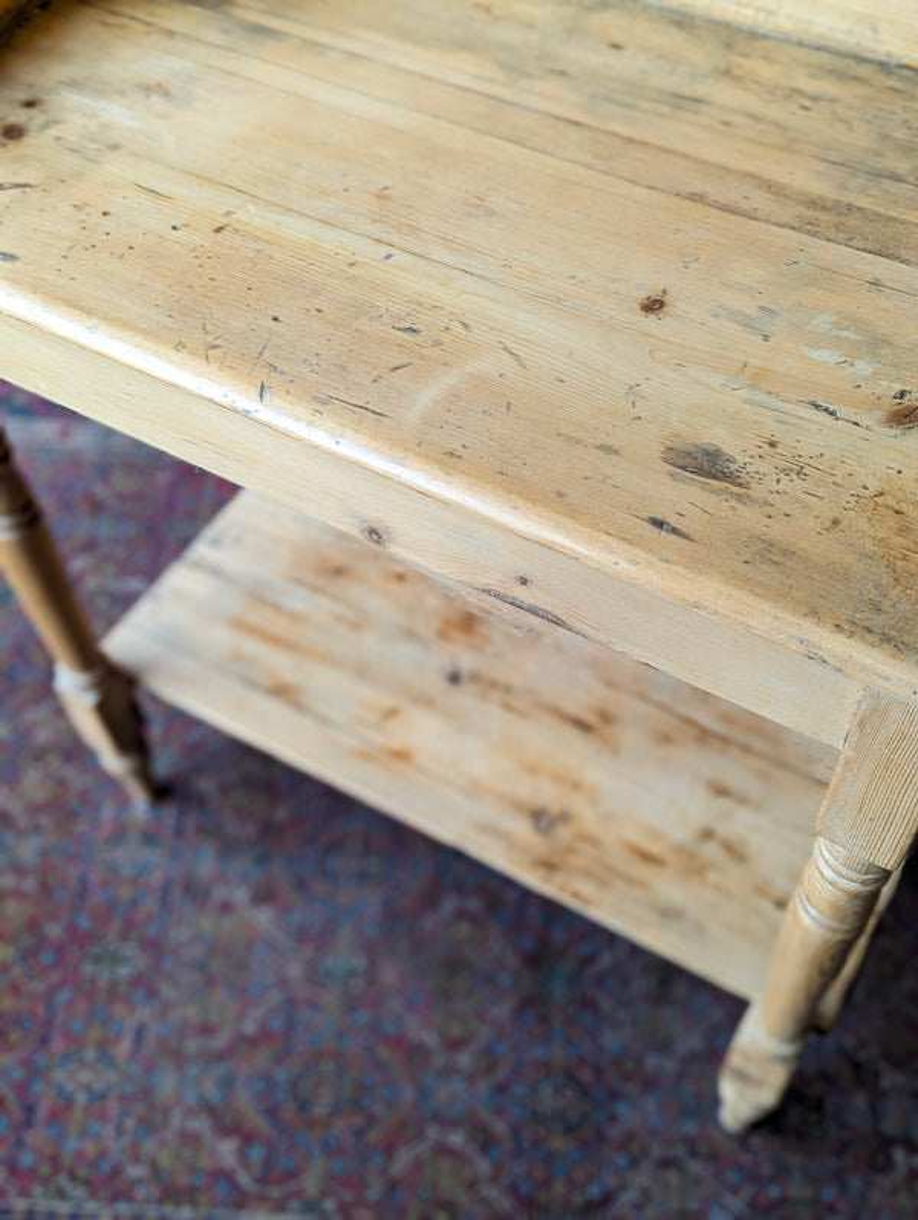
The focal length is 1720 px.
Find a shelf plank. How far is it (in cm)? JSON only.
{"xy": [491, 732], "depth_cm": 198.2}
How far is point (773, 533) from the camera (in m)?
1.29
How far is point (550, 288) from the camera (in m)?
1.44
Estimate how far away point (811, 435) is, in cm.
134.8
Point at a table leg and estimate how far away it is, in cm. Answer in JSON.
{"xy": [830, 906], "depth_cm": 149.1}
